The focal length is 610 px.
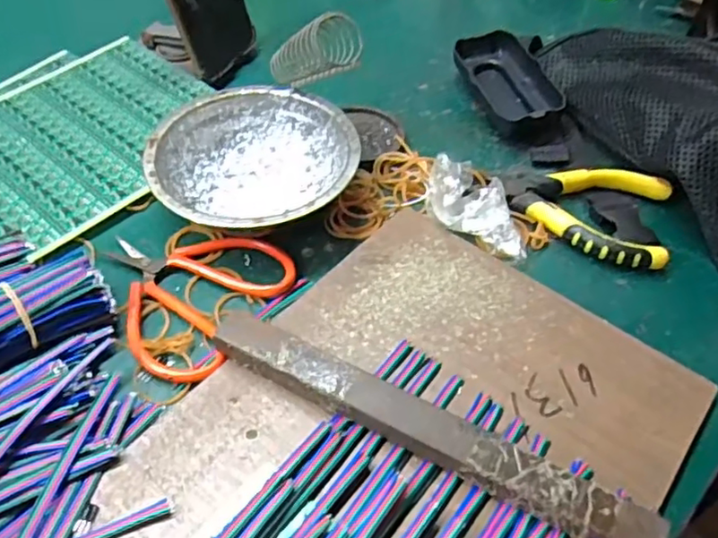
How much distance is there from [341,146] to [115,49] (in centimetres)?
23.0

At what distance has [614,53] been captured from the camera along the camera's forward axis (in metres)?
0.438

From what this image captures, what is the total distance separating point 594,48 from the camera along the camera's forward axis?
0.450 metres

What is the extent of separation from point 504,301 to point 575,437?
84mm

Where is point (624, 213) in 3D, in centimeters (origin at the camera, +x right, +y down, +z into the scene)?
(16.9, -3.5, 39.2)

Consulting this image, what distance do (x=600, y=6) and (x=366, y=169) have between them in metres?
0.367

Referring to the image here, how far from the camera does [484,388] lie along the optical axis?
1.016ft

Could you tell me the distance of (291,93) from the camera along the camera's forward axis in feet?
1.335

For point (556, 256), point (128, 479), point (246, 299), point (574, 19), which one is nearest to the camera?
point (128, 479)

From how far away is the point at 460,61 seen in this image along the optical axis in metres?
0.485

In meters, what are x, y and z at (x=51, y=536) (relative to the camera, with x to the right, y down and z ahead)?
(-0.129, 0.113, 0.253)

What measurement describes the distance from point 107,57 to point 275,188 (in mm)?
204

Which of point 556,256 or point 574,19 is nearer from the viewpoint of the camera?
point 556,256

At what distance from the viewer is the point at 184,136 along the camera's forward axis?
39.5 cm

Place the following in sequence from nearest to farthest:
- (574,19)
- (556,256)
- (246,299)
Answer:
(246,299) < (556,256) < (574,19)

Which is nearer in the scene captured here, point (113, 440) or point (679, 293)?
point (113, 440)

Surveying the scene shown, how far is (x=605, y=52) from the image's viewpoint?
44.3cm

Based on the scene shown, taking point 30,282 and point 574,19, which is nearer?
point 30,282

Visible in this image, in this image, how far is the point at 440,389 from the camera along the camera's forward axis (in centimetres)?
30.6

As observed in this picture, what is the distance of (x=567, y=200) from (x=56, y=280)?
0.320 metres

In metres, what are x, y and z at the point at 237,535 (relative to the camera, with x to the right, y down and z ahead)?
(-0.051, 0.111, 0.253)

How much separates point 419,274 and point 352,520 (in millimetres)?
149

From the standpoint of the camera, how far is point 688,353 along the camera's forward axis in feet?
1.124
